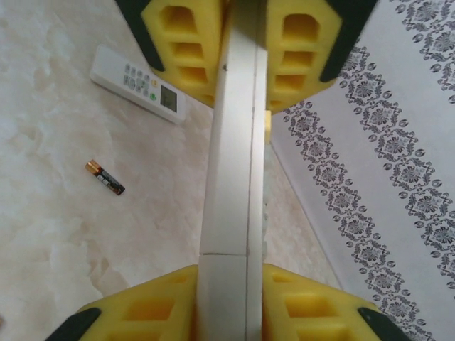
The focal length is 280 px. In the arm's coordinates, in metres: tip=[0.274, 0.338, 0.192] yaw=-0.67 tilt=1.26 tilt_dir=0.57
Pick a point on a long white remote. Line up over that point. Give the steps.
Long white remote: at (135, 82)
Spot straight below the gripper: (44, 338)
Error right in the image ≈ -0.004 m
Error up in the image ≈ 0.277 m
Image right, in the arm's axes = (cos(yaw), sin(yaw)) = (cos(-0.67), sin(-0.67)) = (0.784, -0.621)
Image up, in the arm's axes = (-sin(yaw), cos(yaw)) = (0.621, 0.784)
Move = error right · image right + error up · image up = -0.004 · (0.784, -0.621) + 0.277 · (0.621, 0.784) = (0.169, 0.220) m
Target = tip + move = (0.274, 0.338) + (0.169, 0.220) = (0.443, 0.558) m
Distance to move = √(0.169² + 0.220²) = 0.277 m
Lined up already (within 0.02 m)? 0.277 ≥ 0.02, so no
